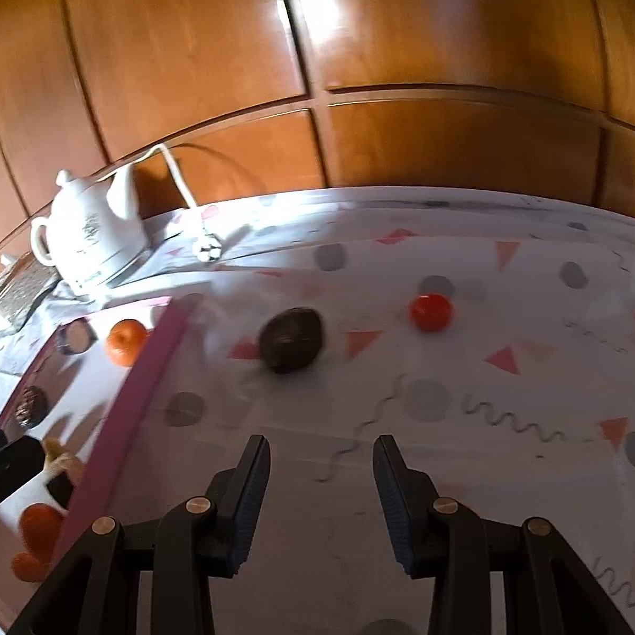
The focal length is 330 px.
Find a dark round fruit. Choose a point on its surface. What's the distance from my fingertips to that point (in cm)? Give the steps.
Where the fingertips would meet: at (323, 445), depth ≈ 12.9 cm
Dark round fruit: at (291, 341), depth ≈ 20.4 cm
Forward = object depth − fingertip depth = 20.4 − 12.9 = 7.5 cm
Right of the fingertips ≈ -2.0 cm
Down from the fingertips ≈ -4.6 cm
Distance = √(forward² + right² + down²) = √(7.5² + (-2.0)² + (-4.6)²) = 9.0 cm
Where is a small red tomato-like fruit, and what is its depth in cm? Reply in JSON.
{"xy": [430, 312], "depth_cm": 21.5}
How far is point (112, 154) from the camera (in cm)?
39.5
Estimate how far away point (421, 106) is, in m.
0.289
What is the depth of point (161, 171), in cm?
41.3
